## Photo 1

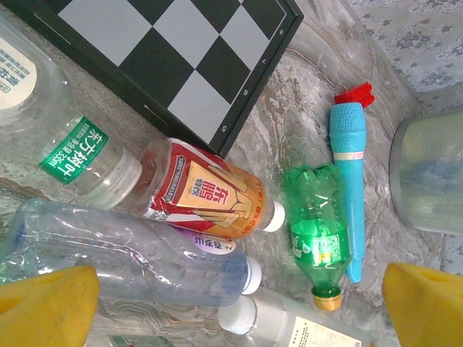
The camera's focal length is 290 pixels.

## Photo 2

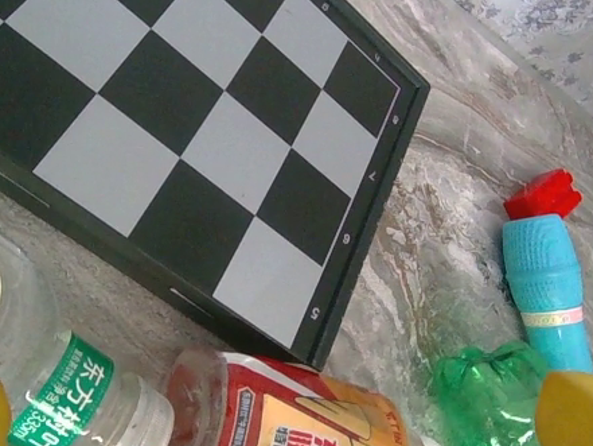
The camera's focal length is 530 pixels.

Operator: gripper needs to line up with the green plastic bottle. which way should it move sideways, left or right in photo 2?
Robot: right
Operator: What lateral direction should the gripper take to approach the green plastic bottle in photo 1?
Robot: right
